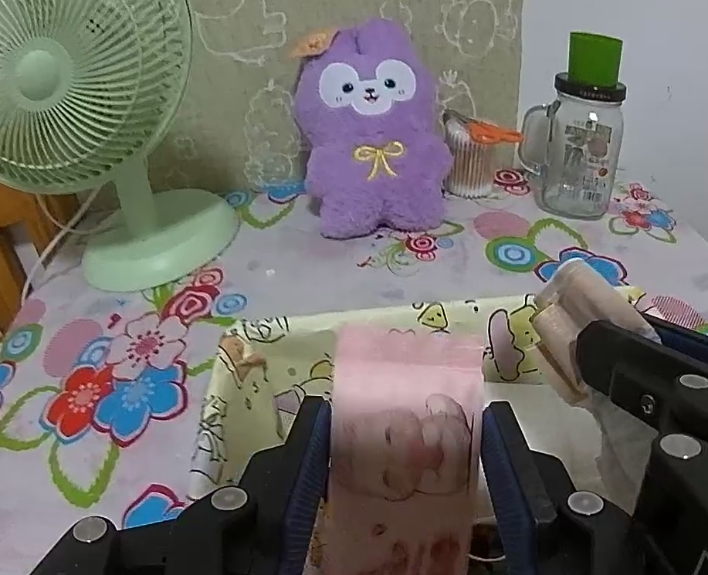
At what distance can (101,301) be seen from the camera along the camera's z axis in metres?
0.392

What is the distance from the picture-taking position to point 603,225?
429 millimetres

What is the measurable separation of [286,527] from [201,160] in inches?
20.54

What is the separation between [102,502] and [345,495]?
8.00 inches

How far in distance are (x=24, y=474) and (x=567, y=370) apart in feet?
1.061

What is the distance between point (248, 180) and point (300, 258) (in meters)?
0.182

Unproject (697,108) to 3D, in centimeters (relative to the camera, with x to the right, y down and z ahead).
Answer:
(48.0, -25.8, 50.8)

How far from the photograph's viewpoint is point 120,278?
0.402 meters

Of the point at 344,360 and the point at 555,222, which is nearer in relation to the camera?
the point at 344,360

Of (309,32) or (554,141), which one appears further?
(309,32)

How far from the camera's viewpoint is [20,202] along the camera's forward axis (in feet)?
1.578

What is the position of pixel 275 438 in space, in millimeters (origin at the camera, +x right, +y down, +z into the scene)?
(-38, 70, 213)

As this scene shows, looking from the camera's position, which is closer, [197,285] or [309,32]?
[197,285]

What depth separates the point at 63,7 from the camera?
226mm

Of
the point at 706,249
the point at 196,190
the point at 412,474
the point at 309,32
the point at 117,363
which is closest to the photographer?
the point at 412,474

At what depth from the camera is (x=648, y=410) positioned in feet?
0.290

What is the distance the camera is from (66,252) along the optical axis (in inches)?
18.55

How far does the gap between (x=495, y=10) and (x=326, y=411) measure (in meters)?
0.498

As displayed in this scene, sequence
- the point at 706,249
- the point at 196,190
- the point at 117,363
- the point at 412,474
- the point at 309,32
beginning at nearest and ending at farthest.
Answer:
the point at 412,474 → the point at 117,363 → the point at 706,249 → the point at 309,32 → the point at 196,190

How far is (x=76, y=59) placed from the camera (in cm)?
24.8

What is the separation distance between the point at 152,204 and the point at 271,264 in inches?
5.55

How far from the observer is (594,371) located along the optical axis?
11.4 cm

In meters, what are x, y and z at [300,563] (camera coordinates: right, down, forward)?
(-0.011, 0.050, 0.077)
